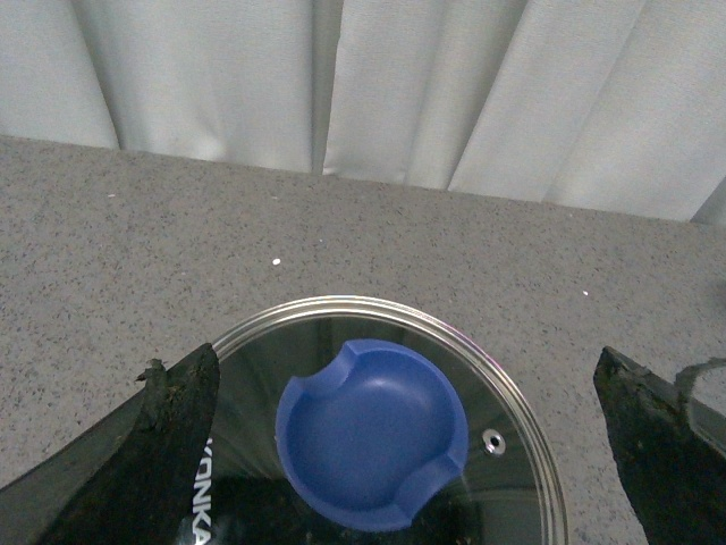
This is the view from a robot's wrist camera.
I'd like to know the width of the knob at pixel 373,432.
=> 5.7 centimetres.
